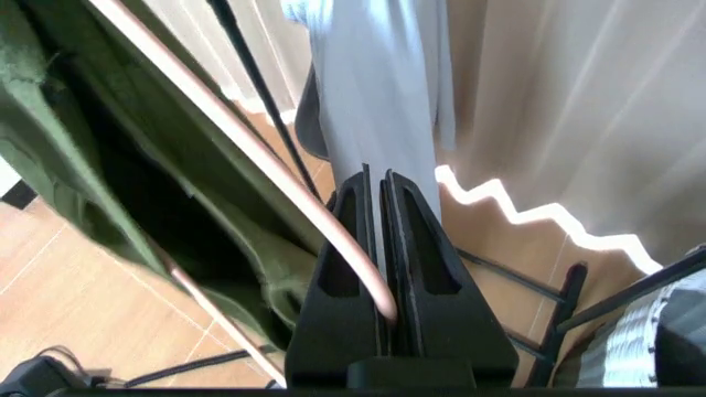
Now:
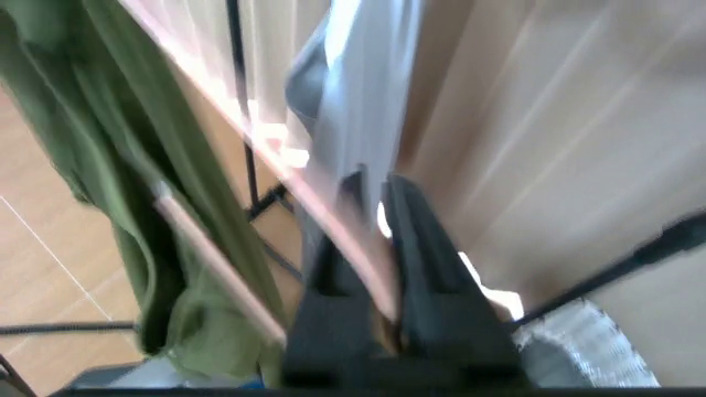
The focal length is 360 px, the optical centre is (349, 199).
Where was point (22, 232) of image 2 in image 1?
[140, 289]
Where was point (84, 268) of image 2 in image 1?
[196, 309]
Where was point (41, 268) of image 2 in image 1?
[163, 317]
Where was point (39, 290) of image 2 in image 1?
[168, 336]
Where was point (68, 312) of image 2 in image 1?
[195, 350]
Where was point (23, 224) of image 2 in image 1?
[139, 282]
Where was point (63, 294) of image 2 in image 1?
[187, 336]
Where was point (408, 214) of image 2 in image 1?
on the gripper
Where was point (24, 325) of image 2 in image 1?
[167, 368]
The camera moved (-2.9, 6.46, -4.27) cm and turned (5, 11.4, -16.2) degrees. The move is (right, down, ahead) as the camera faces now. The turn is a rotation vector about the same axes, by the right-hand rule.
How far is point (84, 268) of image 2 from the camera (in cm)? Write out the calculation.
Match in image 1: (196, 309)
Lens distortion: small
Corrected for the turn = (196, 309) rotated by (-5, -11.4, 16.2) degrees = (62, 294)
Parallax in y = 294 − 268 = 26 px
Pixels from centre = 294 − 199 = 95 px
Depth = (focal length × move down − pixels from centre × move ahead) / parallax = (360 × 6.46 − 95 × (-4.27)) / 26 = (2325.6 − (-405.65)) / 26 = 2731.25 / 26 = 105.0 cm
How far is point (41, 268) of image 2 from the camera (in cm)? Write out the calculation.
Match in image 1: (163, 317)
Lens distortion: small
Corrected for the turn = (163, 317) rotated by (-5, -11.4, 16.2) degrees = (16, 294)
Parallax in y = 294 − 268 = 26 px
Pixels from centre = 294 − 199 = 95 px
Depth = (focal length × move down − pixels from centre × move ahead) / parallax = (360 × 6.46 − 95 × (-4.27)) / 26 = (2325.6 − (-405.65)) / 26 = 2731.25 / 26 = 105.0 cm
